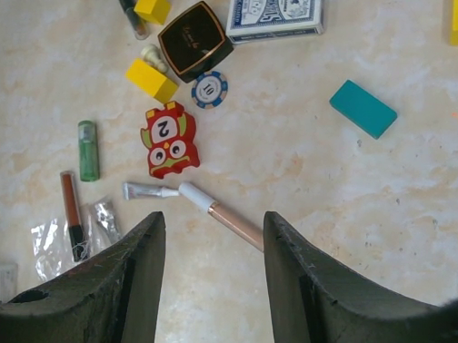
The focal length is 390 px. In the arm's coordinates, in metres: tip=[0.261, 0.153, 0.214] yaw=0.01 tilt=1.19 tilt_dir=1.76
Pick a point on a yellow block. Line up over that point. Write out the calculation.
Yellow block: at (143, 74)
Spot straight below the gripper: (318, 251)
Offset right in the image ≈ -0.162 m
Offset up in the image ≈ 0.182 m
Image right, in the arm's axes = (cos(yaw), sin(yaw)) = (cos(0.01), sin(0.01)) = (1.000, 0.010)
Image up, in the arm's axes = (-sin(yaw), cos(yaw)) = (-0.010, 1.000)
Move = offset right × image right + offset up × image up = -0.162 × (1.000, 0.010) + 0.182 × (-0.010, 1.000) = (-0.164, 0.180) m
Goal = tip + move = (0.261, 0.153) + (-0.164, 0.180) = (0.097, 0.333) m
Distance to move = √((-0.164)² + 0.180²) = 0.244 m
Lined up before the move (within 0.02 m)? 0.244 ≥ 0.02, so no
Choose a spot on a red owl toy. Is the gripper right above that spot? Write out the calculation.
Red owl toy: at (169, 132)
Spot straight below the gripper: (318, 251)
Offset right in the image ≈ -0.134 m
Offset up in the image ≈ 0.117 m
Image right, in the arm's axes = (cos(yaw), sin(yaw)) = (cos(0.01), sin(0.01)) = (1.000, 0.010)
Image up, in the arm's axes = (-sin(yaw), cos(yaw)) = (-0.010, 1.000)
Move = offset right × image right + offset up × image up = -0.134 × (1.000, 0.010) + 0.117 × (-0.010, 1.000) = (-0.135, 0.116) m
Goal = tip + move = (0.261, 0.153) + (-0.135, 0.116) = (0.126, 0.269) m
Distance to move = √((-0.135)² + 0.116²) = 0.178 m
Lined up (within 0.02 m)? 0.178 ≥ 0.02, so no
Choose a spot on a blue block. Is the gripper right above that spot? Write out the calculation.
Blue block: at (353, 102)
Spot straight below the gripper: (318, 251)
Offset right in the image ≈ 0.041 m
Offset up in the image ≈ 0.120 m
Image right, in the arm's axes = (cos(yaw), sin(yaw)) = (cos(0.01), sin(0.01)) = (1.000, 0.010)
Image up, in the arm's axes = (-sin(yaw), cos(yaw)) = (-0.010, 1.000)
Move = offset right × image right + offset up × image up = 0.041 × (1.000, 0.010) + 0.120 × (-0.010, 1.000) = (0.040, 0.120) m
Goal = tip + move = (0.261, 0.153) + (0.040, 0.120) = (0.301, 0.273) m
Distance to move = √(0.040² + 0.120²) = 0.126 m
Lined up (within 0.02 m)? 0.126 ≥ 0.02, so no
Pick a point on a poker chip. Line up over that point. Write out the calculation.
Poker chip: at (209, 88)
Spot straight below the gripper: (318, 251)
Offset right in the image ≈ -0.096 m
Offset up in the image ≈ 0.163 m
Image right, in the arm's axes = (cos(yaw), sin(yaw)) = (cos(0.01), sin(0.01)) = (1.000, 0.010)
Image up, in the arm's axes = (-sin(yaw), cos(yaw)) = (-0.010, 1.000)
Move = offset right × image right + offset up × image up = -0.096 × (1.000, 0.010) + 0.163 × (-0.010, 1.000) = (-0.098, 0.162) m
Goal = tip + move = (0.261, 0.153) + (-0.098, 0.162) = (0.163, 0.315) m
Distance to move = √((-0.098)² + 0.162²) = 0.189 m
Lined up before the move (within 0.02 m)? 0.189 ≥ 0.02, so no
